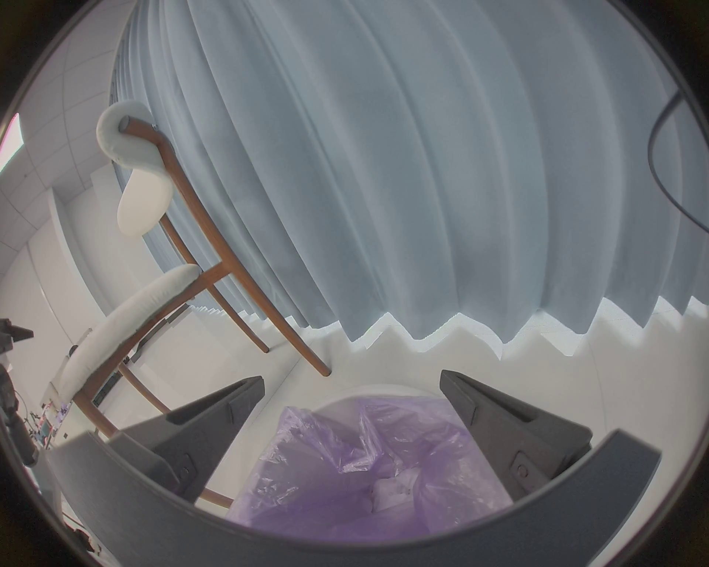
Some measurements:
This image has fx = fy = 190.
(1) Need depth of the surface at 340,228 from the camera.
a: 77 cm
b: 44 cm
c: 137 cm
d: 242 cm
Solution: b
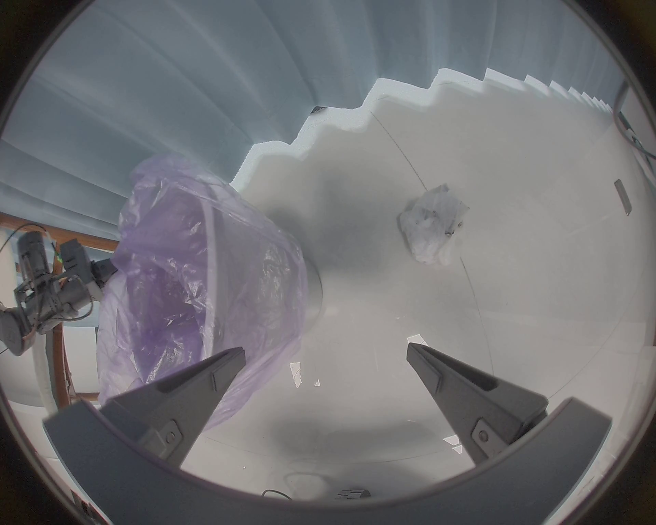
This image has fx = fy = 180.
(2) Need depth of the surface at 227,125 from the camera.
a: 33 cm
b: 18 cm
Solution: a
